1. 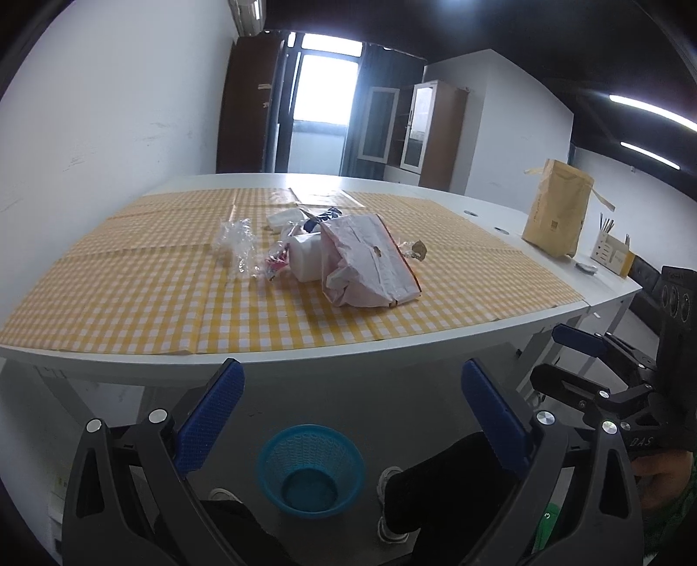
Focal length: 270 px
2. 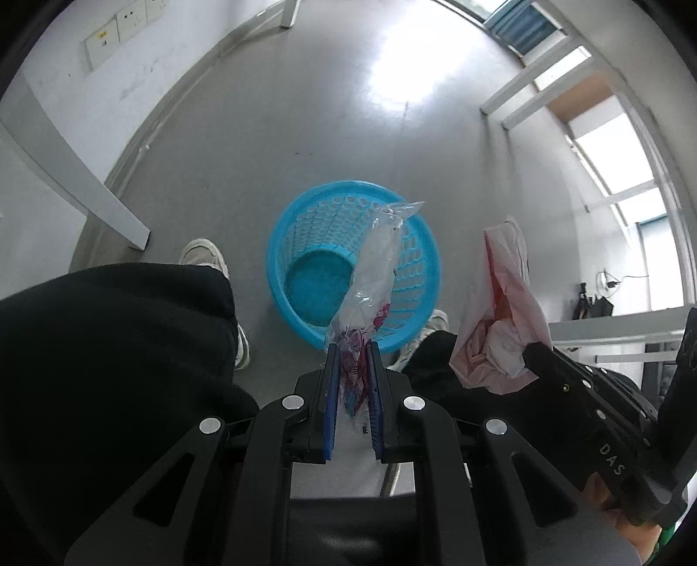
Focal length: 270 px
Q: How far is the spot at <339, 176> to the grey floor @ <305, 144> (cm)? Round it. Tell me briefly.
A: 14 cm or so.
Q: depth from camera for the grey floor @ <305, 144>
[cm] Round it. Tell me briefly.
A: 65 cm.
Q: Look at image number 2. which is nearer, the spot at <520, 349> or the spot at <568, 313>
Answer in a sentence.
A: The spot at <520, 349> is in front.
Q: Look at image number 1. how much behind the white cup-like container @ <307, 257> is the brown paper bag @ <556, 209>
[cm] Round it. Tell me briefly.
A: Around 36 cm, I think.
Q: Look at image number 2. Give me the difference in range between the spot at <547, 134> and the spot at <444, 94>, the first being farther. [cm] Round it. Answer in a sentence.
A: The spot at <547, 134> is 39 cm farther back.
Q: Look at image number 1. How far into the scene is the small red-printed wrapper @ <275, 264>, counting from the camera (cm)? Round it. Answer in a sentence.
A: Its depth is about 33 cm.
